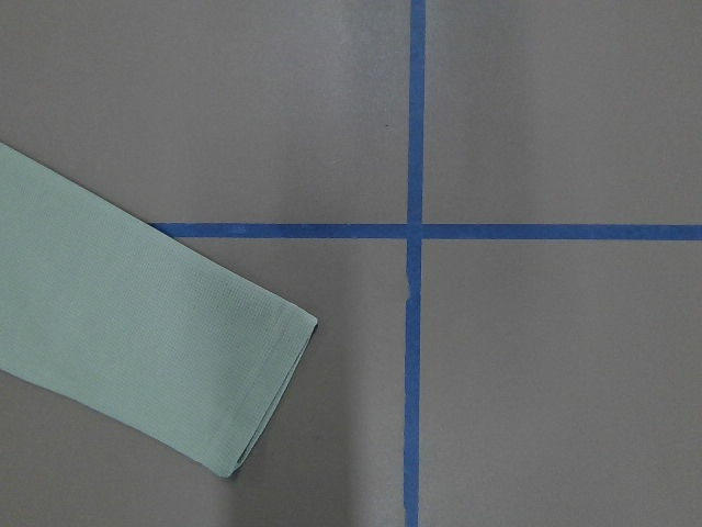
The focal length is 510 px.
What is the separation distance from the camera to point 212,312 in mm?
348

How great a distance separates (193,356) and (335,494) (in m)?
0.133

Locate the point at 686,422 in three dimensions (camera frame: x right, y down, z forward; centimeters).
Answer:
(21.4, 10.3, 32.3)

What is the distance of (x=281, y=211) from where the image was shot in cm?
34.7

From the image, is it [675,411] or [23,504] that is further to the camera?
[23,504]

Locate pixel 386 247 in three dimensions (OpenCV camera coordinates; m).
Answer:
(0.023, -0.010, 0.341)

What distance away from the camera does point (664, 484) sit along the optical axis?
32.3 centimetres

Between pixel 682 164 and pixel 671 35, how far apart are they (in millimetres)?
85

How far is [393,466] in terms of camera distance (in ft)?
1.103

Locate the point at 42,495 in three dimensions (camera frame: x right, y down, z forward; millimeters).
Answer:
(-216, 163, 352)

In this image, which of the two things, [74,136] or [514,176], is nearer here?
[514,176]

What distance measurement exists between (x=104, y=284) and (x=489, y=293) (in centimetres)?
26.4

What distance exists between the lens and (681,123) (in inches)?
12.94

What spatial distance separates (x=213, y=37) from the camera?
0.355m

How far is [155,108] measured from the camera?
356 mm

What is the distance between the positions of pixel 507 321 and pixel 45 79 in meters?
0.366

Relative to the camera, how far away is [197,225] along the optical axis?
35.1 centimetres

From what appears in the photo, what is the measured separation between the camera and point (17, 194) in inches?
14.24

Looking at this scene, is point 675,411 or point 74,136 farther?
point 74,136

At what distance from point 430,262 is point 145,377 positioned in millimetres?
211

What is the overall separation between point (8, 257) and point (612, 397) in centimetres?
42.5
